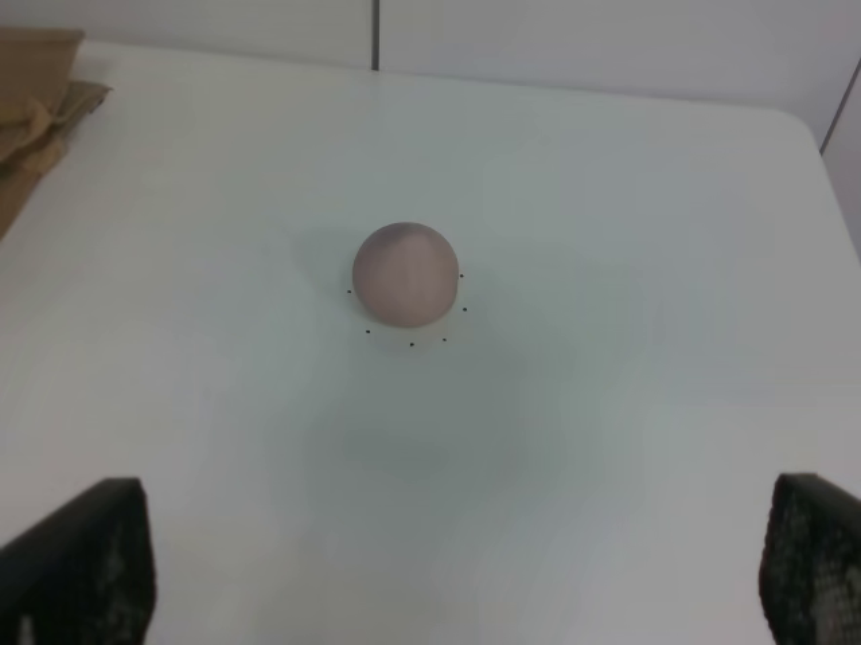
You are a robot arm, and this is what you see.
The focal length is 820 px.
I need the width of the peach. Answer in cm. Answer in JSON.
=> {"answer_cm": 6.5}
How far off is the peach from whoever took this picture? Answer in cm. Answer in JSON.
=> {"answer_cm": 48.3}
What's the as-the-crow-flies distance from the peach near (406, 276) to the bag near (35, 94)? Answer in cm. Answer in JSON.
=> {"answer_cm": 34.1}
